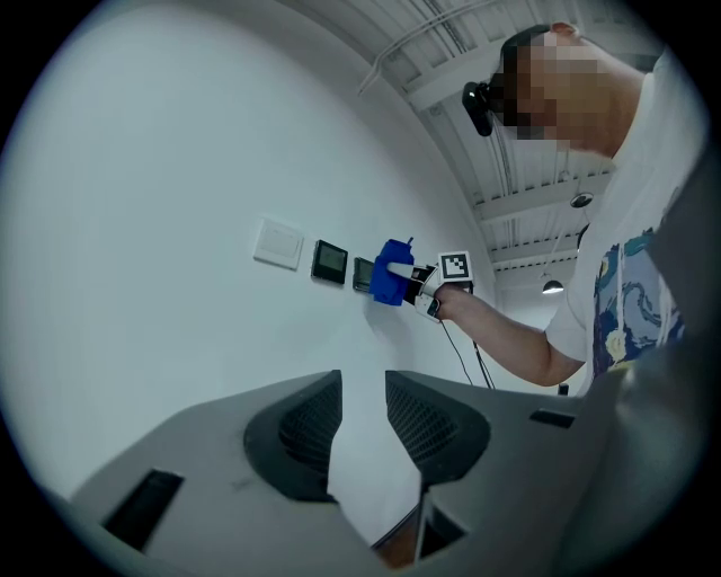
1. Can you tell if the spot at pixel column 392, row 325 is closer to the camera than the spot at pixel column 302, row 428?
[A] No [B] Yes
A
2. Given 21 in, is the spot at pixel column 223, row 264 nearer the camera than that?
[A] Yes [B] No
A
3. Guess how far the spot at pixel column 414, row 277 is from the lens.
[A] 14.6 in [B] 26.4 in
A
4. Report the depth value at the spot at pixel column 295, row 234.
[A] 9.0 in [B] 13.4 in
B
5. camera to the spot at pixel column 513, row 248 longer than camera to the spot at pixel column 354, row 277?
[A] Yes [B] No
A
